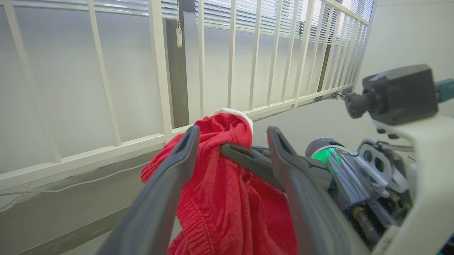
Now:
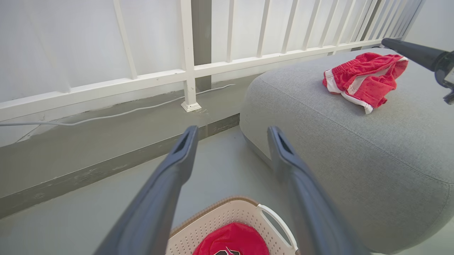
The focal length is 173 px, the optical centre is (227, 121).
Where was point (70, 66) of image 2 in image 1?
[60, 137]
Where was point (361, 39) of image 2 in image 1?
[318, 90]
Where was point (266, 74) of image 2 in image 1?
hidden
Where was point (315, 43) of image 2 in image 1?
[277, 98]
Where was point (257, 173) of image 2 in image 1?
hidden
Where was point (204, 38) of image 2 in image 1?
[181, 105]
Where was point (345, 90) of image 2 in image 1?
hidden
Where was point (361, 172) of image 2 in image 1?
hidden
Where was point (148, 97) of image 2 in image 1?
[130, 158]
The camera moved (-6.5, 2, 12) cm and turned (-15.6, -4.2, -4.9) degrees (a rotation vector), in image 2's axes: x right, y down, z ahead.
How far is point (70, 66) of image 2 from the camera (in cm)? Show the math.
In image 1: (60, 137)
Lens distortion: too large to triangulate
Depth by eye ≈ 65.8 cm
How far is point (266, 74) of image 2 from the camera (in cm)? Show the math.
In image 1: hidden, so can't triangulate
Depth by eye ≈ 54.5 cm
